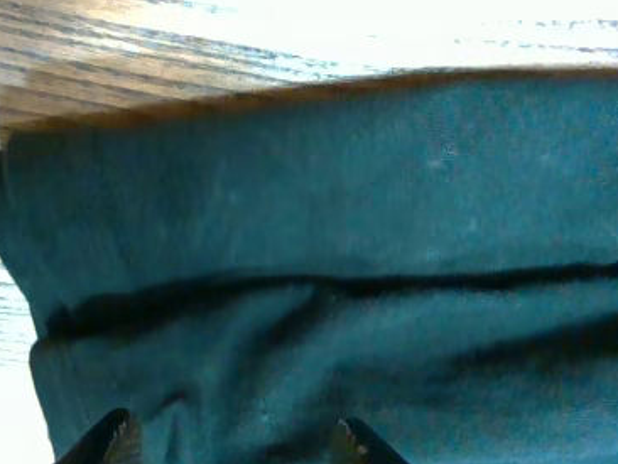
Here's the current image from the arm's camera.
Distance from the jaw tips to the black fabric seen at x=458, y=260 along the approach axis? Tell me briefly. The black fabric is 1.8in ahead.
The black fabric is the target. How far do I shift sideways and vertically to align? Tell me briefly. Translate 2.1in right and 0.4in up.
